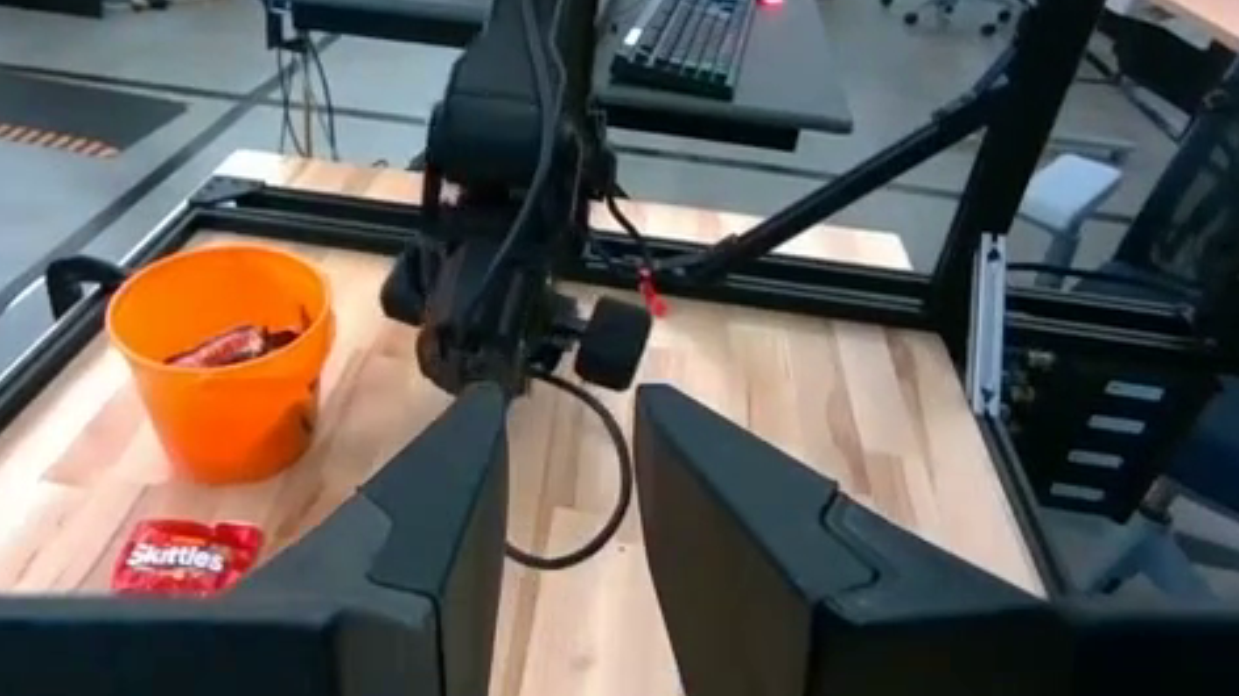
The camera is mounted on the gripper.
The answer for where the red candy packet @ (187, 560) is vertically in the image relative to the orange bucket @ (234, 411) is down.
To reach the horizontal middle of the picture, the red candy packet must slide right.
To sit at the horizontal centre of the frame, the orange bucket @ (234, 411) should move right.
